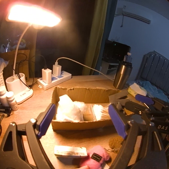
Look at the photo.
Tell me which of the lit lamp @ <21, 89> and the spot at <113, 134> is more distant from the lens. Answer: the lit lamp @ <21, 89>
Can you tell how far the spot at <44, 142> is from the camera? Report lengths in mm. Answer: approx. 141 millimetres
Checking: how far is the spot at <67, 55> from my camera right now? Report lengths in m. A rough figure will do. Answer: approx. 0.74 metres
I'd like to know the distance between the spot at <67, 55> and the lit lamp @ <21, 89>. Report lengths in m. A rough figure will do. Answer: approx. 0.60 metres
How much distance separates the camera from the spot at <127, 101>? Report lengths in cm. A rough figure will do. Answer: approx. 14 centimetres
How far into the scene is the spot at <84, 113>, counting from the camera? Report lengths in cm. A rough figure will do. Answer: approx. 26 centimetres
